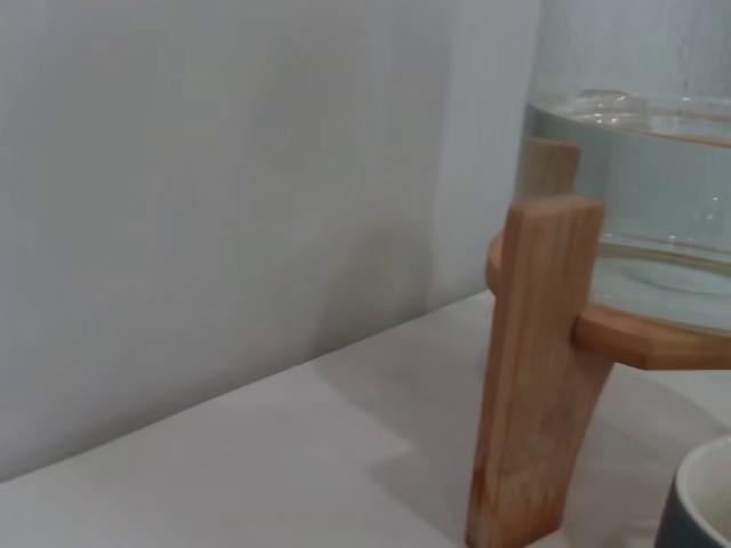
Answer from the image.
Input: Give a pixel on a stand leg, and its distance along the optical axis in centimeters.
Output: <537, 377>, 25 cm
